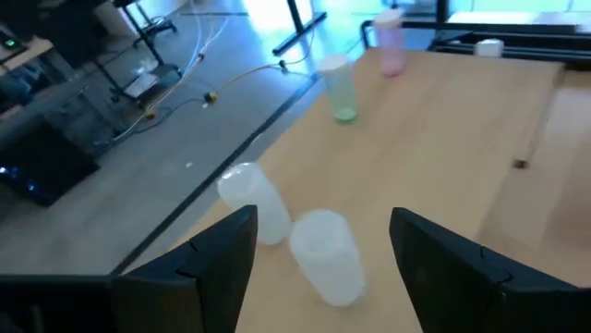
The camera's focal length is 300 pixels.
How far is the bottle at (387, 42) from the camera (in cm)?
30.0
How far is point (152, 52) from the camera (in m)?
3.185
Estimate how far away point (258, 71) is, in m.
2.611
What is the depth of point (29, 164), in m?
2.101
